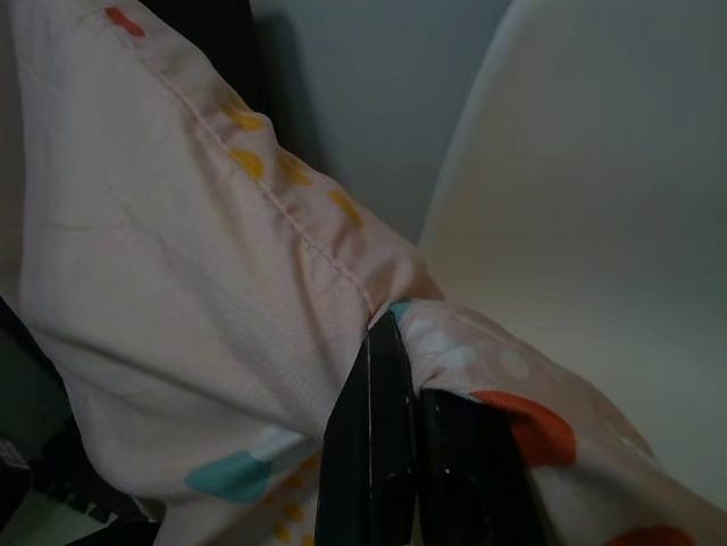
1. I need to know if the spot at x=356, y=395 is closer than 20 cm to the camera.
Yes.
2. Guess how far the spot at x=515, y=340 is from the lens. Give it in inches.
3.4
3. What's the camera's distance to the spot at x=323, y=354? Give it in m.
0.110
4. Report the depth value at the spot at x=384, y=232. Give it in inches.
5.4
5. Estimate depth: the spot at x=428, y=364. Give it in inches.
3.1
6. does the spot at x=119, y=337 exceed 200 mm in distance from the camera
No.
